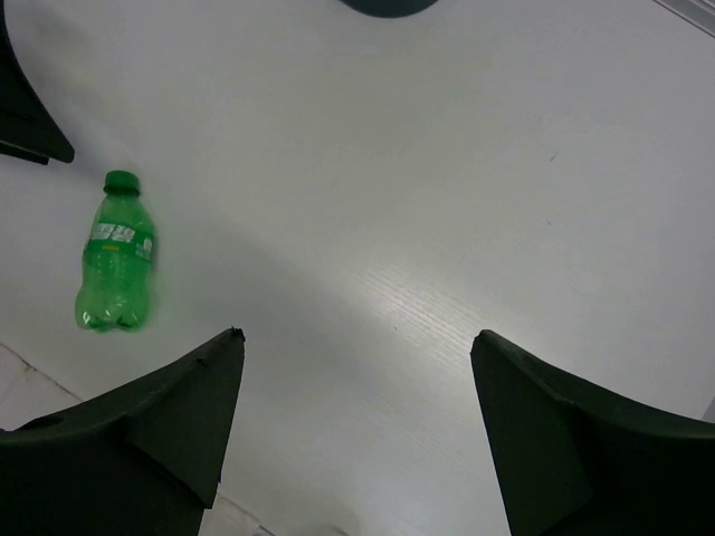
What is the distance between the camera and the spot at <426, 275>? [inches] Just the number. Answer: 17.8
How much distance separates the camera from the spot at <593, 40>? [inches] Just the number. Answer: 18.7
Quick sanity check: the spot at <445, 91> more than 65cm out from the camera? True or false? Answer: False.
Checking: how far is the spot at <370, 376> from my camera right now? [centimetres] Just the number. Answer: 44.5
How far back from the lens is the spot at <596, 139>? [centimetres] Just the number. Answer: 46.5
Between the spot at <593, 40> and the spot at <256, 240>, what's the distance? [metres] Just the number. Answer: 0.424
